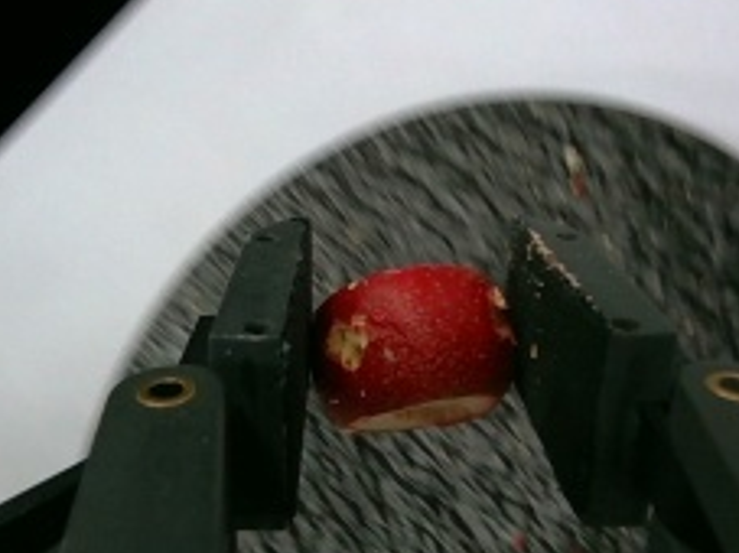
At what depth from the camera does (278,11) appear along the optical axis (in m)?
0.395

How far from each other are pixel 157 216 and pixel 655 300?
237mm

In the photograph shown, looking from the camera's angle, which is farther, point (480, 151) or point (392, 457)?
point (480, 151)

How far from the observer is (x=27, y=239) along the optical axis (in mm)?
389

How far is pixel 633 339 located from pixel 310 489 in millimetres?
138

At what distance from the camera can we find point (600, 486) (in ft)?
0.259

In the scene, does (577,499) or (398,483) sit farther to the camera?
(398,483)

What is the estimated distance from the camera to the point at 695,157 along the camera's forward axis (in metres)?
0.176

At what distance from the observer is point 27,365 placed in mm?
315

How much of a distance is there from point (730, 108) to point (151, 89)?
1.072 ft

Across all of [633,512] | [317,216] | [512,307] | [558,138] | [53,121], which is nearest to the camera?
[633,512]

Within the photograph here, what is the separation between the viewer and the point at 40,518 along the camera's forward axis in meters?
0.067

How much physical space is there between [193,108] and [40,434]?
0.605 ft

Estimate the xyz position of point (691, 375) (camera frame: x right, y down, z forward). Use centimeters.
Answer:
(3.3, 1.0, 7.2)

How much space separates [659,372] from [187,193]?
0.286 m

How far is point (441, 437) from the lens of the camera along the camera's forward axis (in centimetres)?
18.3

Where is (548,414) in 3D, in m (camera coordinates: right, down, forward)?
(0.022, 0.017, 0.089)

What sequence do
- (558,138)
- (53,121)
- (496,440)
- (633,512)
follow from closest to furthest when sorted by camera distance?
1. (633,512)
2. (496,440)
3. (558,138)
4. (53,121)

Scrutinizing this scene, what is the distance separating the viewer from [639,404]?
0.075 m

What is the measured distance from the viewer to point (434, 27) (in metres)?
0.307

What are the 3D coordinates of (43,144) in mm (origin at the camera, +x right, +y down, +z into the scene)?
(-214, -87, 456)

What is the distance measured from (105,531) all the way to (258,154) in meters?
0.278

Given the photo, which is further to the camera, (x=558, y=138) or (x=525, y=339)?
(x=558, y=138)
